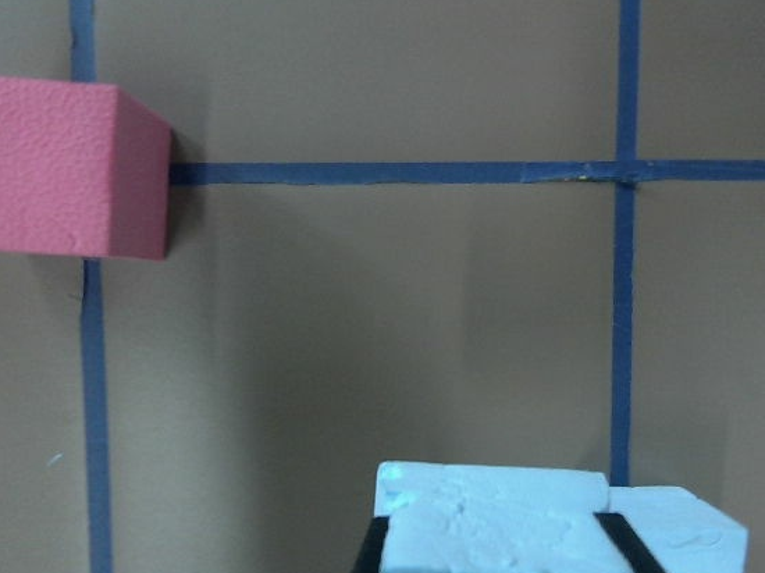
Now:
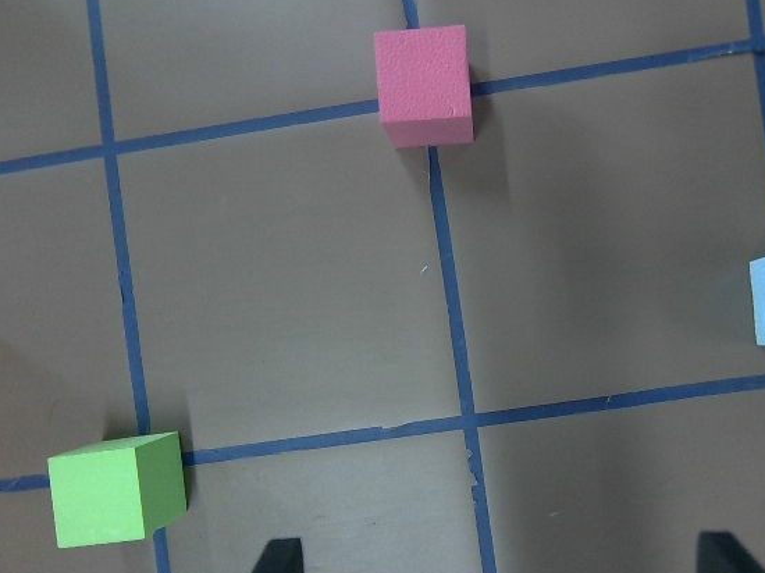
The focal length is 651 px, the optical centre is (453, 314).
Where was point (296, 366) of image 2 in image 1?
out of view
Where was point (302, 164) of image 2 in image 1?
out of view
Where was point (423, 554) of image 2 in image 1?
out of view
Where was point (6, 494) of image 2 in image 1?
out of view
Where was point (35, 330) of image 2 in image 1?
out of view
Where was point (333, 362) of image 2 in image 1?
out of view
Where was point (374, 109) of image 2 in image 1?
out of view
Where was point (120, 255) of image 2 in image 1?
out of view
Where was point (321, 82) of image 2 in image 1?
out of view
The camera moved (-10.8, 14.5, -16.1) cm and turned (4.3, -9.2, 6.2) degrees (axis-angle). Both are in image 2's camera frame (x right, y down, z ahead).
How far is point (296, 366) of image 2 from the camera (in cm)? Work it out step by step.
In image 1: out of view, so can't triangulate
Estimated depth: about 48.9 cm
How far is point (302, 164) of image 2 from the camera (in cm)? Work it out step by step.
In image 1: out of view, so can't triangulate
Estimated depth: about 48.5 cm
